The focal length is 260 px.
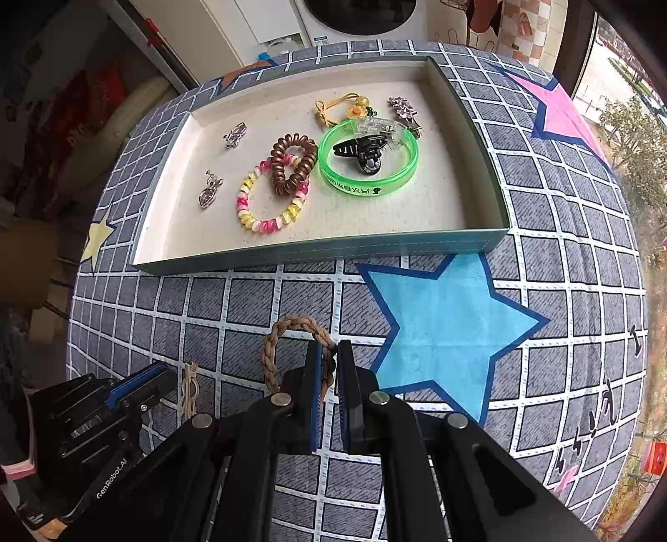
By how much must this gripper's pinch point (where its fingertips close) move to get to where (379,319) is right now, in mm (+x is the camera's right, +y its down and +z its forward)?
(32, -15, 26)

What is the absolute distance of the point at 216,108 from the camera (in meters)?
0.23

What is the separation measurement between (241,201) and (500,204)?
0.615ft

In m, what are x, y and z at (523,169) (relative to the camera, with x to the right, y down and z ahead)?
(0.165, -0.097, 0.151)

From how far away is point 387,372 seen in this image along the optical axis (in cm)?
14.7

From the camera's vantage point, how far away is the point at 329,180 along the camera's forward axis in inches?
7.04

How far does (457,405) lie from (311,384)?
103 millimetres

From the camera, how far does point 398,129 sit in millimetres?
167

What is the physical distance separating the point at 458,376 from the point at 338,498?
0.376 feet

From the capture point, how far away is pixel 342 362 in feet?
0.33

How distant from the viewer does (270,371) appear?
0.13 m

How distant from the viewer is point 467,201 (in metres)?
0.15

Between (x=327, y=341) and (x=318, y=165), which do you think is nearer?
(x=327, y=341)

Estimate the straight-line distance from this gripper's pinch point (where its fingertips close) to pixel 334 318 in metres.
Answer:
0.04

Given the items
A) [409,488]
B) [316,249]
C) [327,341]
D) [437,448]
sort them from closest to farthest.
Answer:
[409,488] < [437,448] < [327,341] < [316,249]

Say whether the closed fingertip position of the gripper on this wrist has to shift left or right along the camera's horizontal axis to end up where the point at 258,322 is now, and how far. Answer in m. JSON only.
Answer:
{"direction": "left", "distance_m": 0.049}

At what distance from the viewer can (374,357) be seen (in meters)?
0.15

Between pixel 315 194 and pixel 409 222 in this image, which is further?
pixel 315 194

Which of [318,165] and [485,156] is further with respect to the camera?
[318,165]

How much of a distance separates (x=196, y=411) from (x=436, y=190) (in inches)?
9.87

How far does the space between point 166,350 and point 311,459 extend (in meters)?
0.15

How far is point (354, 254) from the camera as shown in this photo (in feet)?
0.52

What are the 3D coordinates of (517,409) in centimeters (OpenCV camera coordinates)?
(12.4, 8.1, 11.7)

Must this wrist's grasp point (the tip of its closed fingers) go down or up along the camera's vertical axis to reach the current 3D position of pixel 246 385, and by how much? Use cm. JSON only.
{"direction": "down", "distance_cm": 3.4}

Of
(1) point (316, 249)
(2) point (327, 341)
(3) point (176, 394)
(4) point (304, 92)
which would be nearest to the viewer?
(2) point (327, 341)

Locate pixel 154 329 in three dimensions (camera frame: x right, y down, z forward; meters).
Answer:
(-0.160, 0.042, 0.198)

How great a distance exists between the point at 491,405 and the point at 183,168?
0.36m
